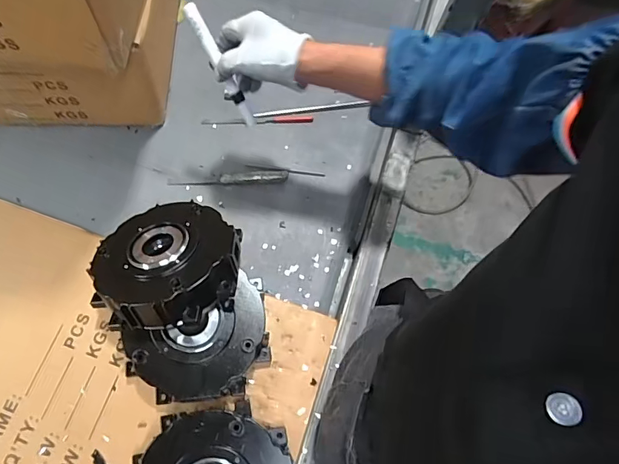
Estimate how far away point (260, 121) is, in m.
0.660
